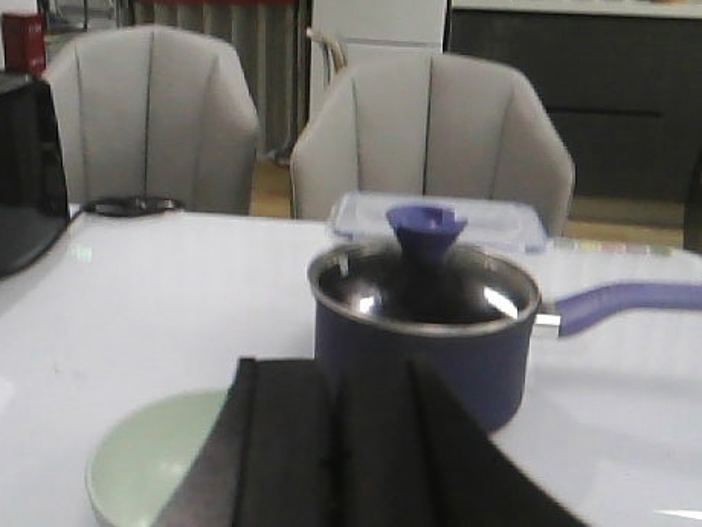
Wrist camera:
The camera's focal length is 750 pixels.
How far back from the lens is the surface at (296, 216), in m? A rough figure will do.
About 1.37 metres
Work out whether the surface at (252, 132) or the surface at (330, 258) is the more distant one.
The surface at (252, 132)
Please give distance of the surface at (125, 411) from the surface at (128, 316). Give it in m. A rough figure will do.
About 0.15 metres
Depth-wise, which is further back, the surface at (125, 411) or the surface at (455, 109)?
The surface at (455, 109)
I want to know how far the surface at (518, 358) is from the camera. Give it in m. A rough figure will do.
About 0.54 metres
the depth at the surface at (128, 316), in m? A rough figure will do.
About 0.68 metres
